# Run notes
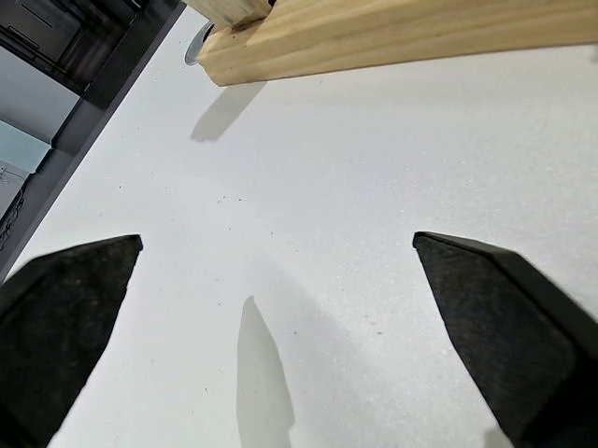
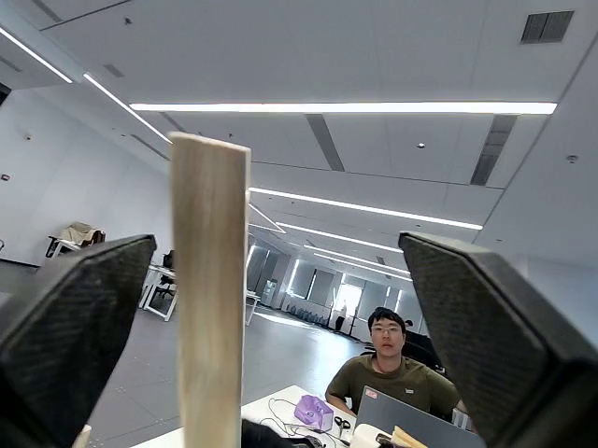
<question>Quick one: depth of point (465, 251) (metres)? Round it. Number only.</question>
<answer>0.06</answer>
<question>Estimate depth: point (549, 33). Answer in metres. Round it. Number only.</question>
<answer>1.33</answer>
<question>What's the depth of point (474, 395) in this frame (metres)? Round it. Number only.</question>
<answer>0.06</answer>
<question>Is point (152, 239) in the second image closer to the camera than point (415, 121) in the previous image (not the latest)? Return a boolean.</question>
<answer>true</answer>
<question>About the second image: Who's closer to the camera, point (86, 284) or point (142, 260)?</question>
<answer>point (86, 284)</answer>
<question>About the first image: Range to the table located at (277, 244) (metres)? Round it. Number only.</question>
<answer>0.14</answer>
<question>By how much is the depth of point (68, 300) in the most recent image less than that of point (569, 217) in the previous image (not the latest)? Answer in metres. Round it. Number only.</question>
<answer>0.03</answer>
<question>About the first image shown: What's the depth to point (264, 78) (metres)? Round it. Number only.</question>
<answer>0.21</answer>
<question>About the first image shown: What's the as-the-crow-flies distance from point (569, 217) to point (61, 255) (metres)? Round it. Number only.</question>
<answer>0.14</answer>
